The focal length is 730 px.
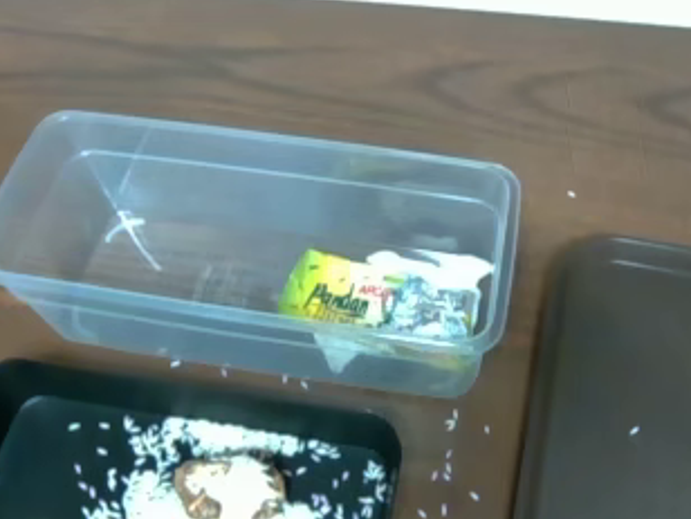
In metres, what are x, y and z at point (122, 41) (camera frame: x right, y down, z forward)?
(-0.199, -0.195, 0.693)

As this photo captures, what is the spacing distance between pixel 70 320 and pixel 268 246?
0.143m

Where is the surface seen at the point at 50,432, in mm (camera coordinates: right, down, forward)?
(-189, 112, 488)

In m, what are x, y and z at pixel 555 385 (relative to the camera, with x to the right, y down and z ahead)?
(0.140, 0.084, 0.473)

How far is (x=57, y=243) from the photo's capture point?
1.714 ft

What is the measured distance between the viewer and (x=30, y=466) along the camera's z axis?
0.477m

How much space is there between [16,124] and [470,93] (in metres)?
0.381

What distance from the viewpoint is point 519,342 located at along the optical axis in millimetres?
494

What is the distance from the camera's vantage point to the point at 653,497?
426 mm

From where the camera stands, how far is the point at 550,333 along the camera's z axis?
49.2 cm

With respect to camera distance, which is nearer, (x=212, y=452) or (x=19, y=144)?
(x=212, y=452)

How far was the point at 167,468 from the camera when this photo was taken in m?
0.466

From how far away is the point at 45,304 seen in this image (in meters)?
0.469

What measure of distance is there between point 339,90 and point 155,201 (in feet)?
0.609

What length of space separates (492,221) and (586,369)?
0.119 metres

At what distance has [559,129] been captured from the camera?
1.953 feet

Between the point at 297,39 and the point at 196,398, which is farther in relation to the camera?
the point at 297,39

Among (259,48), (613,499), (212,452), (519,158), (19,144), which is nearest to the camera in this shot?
(613,499)

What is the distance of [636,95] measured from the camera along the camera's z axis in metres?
0.609

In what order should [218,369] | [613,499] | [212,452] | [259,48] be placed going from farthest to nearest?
[259,48] → [218,369] → [212,452] → [613,499]

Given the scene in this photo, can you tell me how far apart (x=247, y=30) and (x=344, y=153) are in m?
0.269

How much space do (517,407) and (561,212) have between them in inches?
6.53

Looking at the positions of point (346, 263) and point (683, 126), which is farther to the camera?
point (683, 126)
